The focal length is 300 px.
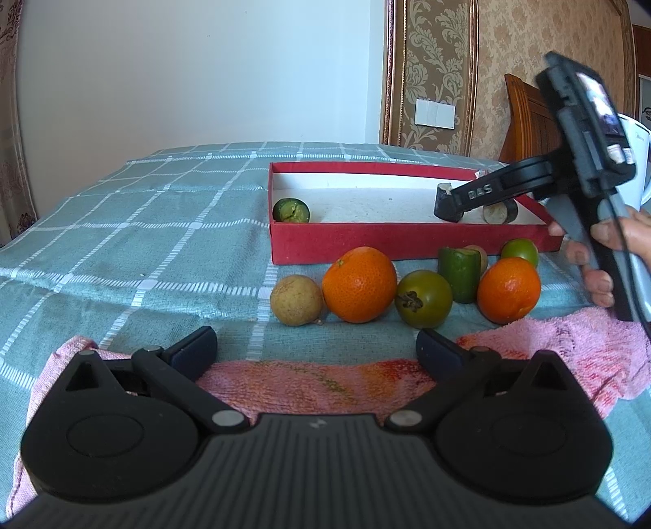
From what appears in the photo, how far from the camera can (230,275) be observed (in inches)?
8.20

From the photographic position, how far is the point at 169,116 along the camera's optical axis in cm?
77.0

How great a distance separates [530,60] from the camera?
0.93m

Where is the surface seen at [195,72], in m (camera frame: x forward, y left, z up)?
(0.728, 0.360, 0.550)

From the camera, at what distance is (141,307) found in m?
0.17

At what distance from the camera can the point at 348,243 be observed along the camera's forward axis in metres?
0.22

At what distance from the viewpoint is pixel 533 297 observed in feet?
0.49

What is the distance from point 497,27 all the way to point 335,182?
1233 millimetres

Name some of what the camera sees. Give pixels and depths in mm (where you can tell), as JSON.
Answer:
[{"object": "white kettle", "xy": [641, 163]}, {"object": "green chunk", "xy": [460, 273], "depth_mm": 182}, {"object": "dark cut fruit chunk", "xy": [446, 204]}, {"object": "pink towel", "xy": [326, 383], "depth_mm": 118}, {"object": "green citrus", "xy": [520, 251]}, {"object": "brown fruit", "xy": [296, 300], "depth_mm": 157}]

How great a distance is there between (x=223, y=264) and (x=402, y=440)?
19.3 centimetres

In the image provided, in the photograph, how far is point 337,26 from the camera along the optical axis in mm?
756

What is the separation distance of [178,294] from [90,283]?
0.277ft

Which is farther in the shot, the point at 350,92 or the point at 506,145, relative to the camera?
the point at 506,145

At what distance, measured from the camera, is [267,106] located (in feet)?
2.76

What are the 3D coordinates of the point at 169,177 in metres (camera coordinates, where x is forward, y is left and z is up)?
(0.430, 0.235, 0.127)

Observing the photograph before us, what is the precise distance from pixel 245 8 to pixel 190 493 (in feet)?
3.35

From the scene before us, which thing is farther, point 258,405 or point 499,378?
point 258,405

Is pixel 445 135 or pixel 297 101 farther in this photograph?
pixel 445 135
